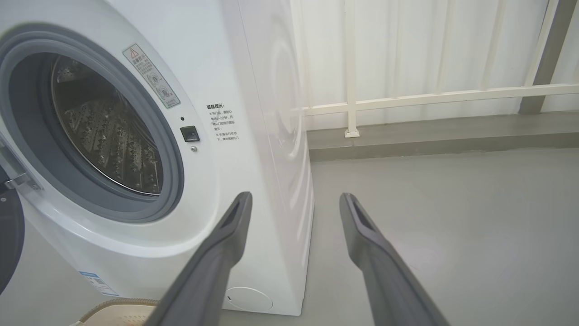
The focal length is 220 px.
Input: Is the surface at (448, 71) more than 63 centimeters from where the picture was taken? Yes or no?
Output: Yes.
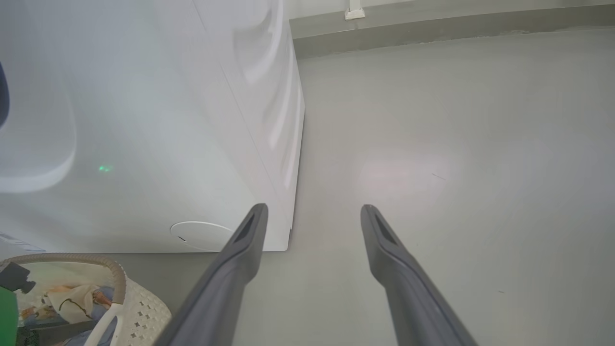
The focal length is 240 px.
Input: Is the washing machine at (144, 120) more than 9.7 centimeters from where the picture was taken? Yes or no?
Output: Yes.
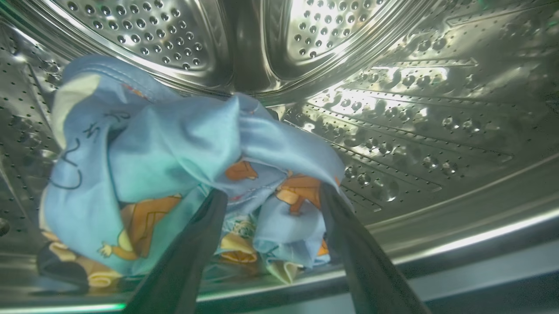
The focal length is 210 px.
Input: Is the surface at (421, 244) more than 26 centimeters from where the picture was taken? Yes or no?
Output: No.
